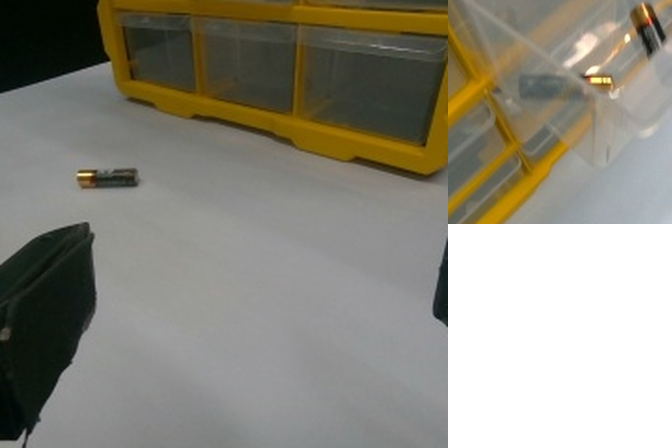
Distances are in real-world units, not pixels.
Pixel x=460, y=154 lies at a distance from pixel x=632, y=127 of about 0.159 m.
The distance of pixel x=650, y=193 from pixel x=580, y=209 is about 0.080 m.
Relative to pixel x=632, y=127, pixel x=636, y=142 is further back by 0.295 m.
Pixel x=580, y=209 sits deeper in the scene than pixel x=460, y=154, by 0.138 m.
The camera is separated from pixel x=490, y=33 by 0.122 m.
